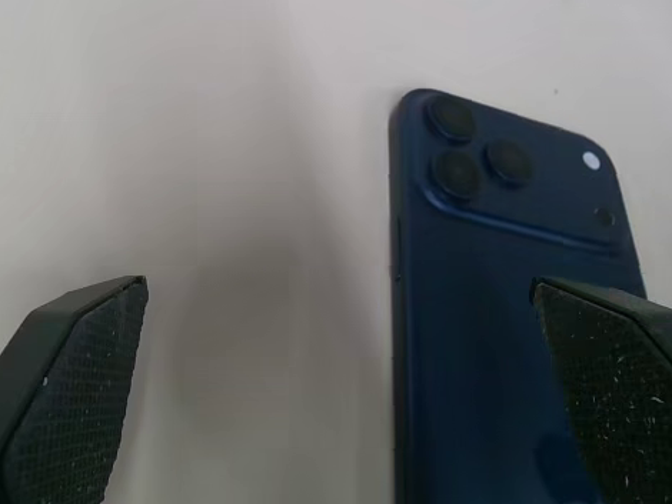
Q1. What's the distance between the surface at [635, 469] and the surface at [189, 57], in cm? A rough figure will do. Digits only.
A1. 12

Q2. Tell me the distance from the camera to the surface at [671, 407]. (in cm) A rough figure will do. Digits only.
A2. 7

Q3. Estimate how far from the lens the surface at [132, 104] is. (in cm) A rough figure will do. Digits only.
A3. 12

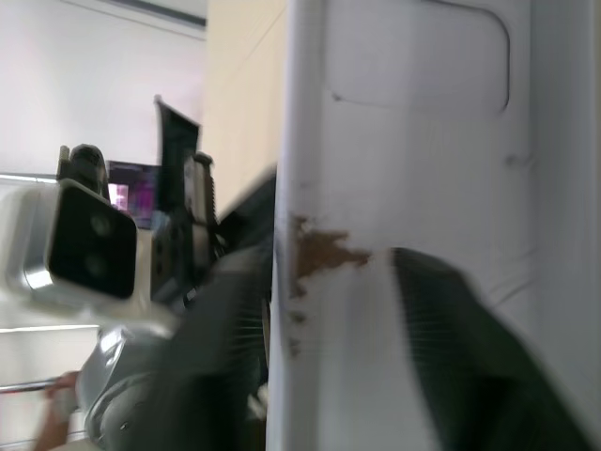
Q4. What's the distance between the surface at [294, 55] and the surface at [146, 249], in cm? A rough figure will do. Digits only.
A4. 11

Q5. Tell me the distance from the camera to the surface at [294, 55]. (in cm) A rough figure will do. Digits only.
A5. 10

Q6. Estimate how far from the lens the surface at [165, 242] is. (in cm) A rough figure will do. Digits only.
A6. 16

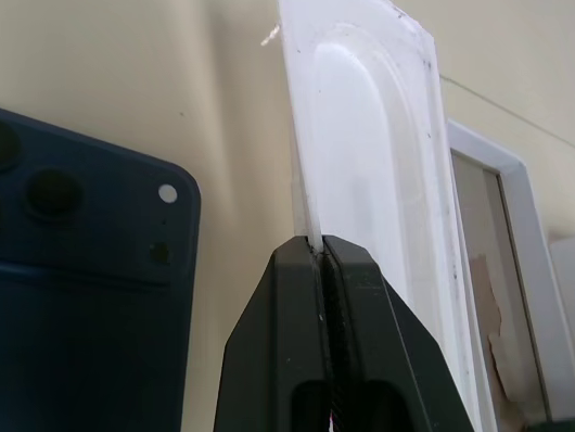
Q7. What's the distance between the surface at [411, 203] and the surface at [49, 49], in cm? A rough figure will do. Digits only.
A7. 14

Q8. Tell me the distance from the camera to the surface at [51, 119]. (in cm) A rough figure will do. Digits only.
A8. 13

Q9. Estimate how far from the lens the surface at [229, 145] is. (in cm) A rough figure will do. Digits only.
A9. 17

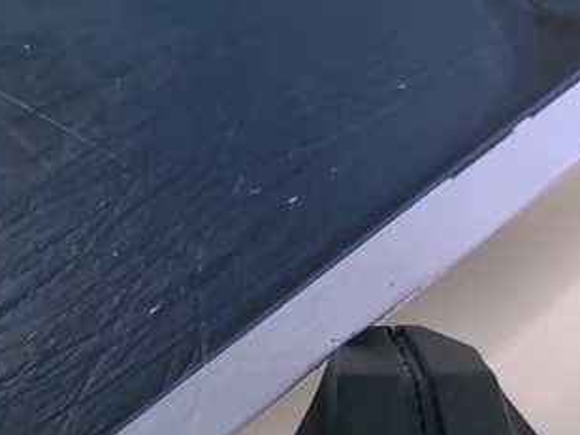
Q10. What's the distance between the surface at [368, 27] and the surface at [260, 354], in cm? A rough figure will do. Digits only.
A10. 4

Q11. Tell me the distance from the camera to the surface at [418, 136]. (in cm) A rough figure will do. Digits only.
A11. 10

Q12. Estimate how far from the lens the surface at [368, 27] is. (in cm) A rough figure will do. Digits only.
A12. 10

